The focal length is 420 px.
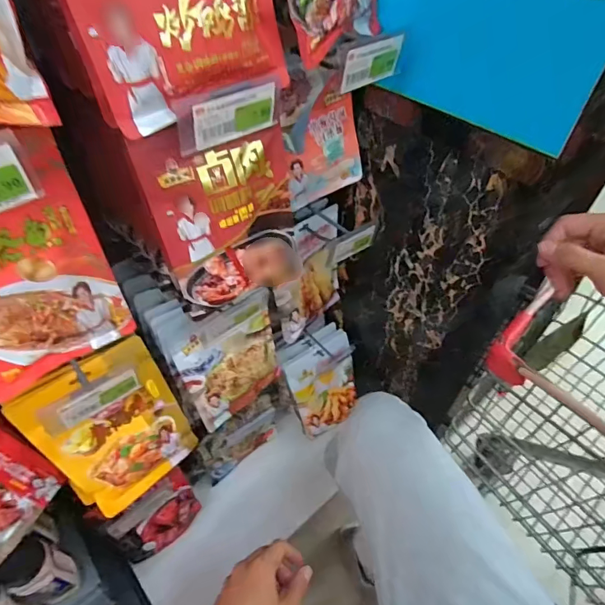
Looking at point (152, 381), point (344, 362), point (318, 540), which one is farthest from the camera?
point (318, 540)

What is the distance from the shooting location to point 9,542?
508 mm

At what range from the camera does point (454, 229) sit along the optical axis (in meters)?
0.588

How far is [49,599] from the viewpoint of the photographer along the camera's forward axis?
60.5cm

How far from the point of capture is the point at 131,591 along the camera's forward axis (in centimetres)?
78.2

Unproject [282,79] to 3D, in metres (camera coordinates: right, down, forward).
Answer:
(-0.017, -0.195, 0.369)

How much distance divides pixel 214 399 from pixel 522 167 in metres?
0.516

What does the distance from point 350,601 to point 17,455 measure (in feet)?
2.834

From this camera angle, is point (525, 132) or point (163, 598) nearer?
point (525, 132)

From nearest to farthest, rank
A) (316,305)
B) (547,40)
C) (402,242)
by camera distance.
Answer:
1. (547,40)
2. (402,242)
3. (316,305)

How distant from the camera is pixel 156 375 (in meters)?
0.557

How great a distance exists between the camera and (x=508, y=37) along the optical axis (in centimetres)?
41.9

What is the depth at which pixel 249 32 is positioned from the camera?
1.108ft

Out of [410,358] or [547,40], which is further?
[410,358]

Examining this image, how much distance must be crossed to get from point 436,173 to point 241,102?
0.313 meters

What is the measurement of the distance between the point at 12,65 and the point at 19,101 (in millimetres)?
23

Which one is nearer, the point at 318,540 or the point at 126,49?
the point at 126,49

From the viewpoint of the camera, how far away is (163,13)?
30.0cm

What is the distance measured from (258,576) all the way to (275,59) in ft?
1.653

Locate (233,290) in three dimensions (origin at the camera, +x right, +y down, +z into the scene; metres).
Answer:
(-0.081, -0.014, 0.495)

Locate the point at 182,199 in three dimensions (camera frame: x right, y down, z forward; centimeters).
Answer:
(-11.9, -10.2, 41.8)

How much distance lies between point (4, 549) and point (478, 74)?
77.6cm

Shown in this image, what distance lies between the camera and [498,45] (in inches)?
16.90
